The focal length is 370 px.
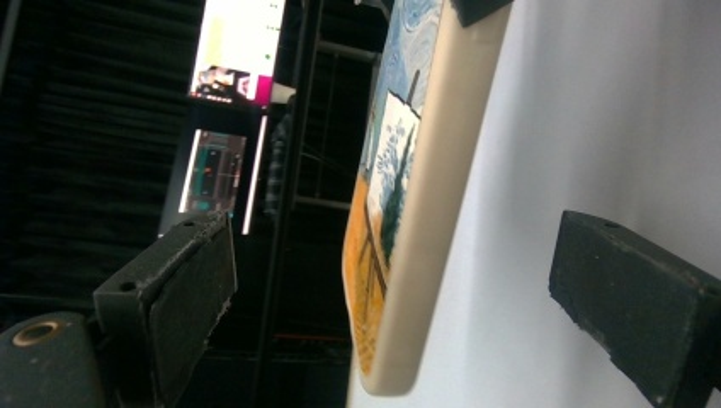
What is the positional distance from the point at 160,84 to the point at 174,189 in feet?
2.67

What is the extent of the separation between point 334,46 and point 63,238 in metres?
1.82

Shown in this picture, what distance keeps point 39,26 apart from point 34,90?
1.217 feet

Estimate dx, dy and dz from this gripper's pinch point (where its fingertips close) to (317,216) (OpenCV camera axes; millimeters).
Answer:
(-235, 57, 1796)

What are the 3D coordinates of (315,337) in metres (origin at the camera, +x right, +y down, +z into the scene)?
(-0.215, 0.631, 1.746)

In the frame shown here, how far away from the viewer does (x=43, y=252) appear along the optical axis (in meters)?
1.96

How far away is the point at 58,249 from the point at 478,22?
2544 mm

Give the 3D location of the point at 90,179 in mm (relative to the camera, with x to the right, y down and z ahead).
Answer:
(-1498, -139, 2033)

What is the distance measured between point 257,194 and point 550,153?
5.463 ft

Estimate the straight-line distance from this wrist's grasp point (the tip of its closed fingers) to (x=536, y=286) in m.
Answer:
0.10

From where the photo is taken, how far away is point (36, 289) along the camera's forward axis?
6.372 feet

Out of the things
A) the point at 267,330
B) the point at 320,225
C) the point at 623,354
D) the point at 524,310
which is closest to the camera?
the point at 623,354

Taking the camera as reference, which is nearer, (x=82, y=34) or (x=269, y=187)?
(x=269, y=187)

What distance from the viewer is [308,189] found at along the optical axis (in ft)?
6.69

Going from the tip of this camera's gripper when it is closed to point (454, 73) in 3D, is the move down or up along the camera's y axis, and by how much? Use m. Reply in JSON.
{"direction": "up", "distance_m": 0.032}

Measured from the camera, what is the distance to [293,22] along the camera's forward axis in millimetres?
1919

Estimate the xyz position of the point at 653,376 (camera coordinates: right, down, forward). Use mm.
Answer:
(49, 29, 61)

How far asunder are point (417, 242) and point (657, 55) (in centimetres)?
12.4

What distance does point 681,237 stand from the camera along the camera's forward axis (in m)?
0.12

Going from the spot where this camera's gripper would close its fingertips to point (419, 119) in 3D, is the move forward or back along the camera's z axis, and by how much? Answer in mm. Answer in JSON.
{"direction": "back", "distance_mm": 38}

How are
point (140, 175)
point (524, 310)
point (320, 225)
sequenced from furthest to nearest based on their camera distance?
point (140, 175), point (320, 225), point (524, 310)

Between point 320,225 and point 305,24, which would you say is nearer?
point 305,24

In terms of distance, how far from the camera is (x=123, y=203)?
80.71 inches

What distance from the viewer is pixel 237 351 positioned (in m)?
1.54

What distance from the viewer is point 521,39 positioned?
0.691ft

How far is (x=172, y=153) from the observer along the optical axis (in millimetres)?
2121
